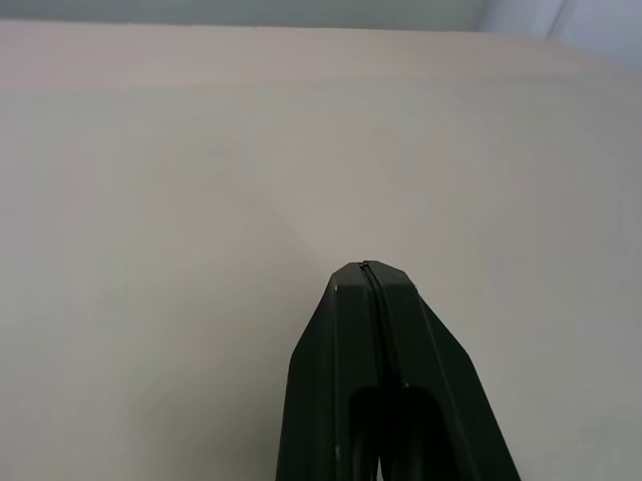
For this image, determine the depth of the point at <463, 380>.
6.2 cm
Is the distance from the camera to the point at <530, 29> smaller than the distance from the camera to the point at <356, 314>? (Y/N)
N
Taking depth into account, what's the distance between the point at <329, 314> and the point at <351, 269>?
1.7 cm
